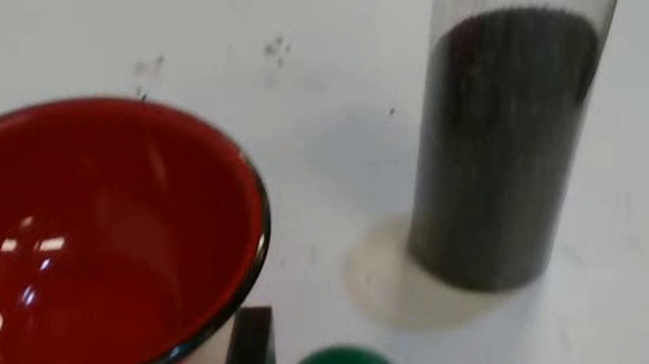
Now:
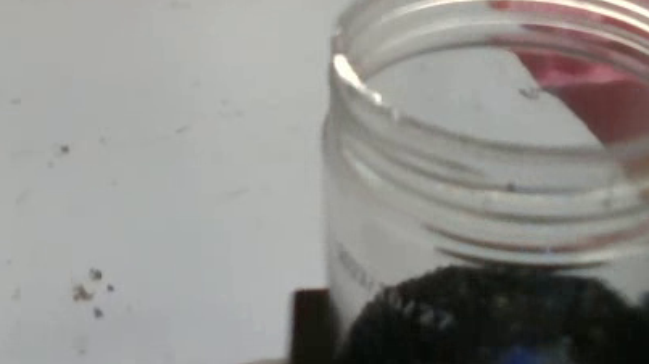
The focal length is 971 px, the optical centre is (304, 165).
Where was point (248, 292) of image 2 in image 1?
[377, 58]
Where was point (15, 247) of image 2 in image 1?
[227, 20]
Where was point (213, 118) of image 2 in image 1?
out of view
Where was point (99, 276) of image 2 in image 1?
[280, 41]
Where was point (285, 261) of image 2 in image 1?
[403, 42]
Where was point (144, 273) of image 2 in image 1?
[309, 42]
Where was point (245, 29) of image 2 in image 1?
out of view
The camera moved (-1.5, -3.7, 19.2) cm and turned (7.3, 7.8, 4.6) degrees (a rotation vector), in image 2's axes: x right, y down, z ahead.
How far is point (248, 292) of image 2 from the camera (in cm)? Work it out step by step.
Same point in image 1: (377, 58)
Lens distortion: small
Without the rotation = (377, 58) rotated by (-7.3, -7.8, -4.6) degrees = (241, 182)
Disparity in y = 182 − 292 = -110 px
Pixels from centre = 182 − 165 = 17 px
Depth = (focal length × move down − pixels from centre × move ahead) / disparity = (971 × (-3.7) − 17 × 19.2) / (-110) = (-3592.7 − 326.4) / (-110) = -3919.1 / (-110) = 35.6 cm
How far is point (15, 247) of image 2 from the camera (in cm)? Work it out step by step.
Same point in image 1: (227, 20)
Lens distortion: small
Without the rotation = (227, 20) rotated by (-7.3, -7.8, -4.6) degrees = (87, 155)
Disparity in y = 155 − 247 = -92 px
Pixels from centre = 155 − 165 = -10 px
Depth = (focal length × move down − pixels from centre × move ahead) / disparity = (971 × (-3.7) − (-10) × 19.2) / (-92) = (-3592.7 − (-192)) / (-92) = -3400.7 / (-92) = 37.0 cm
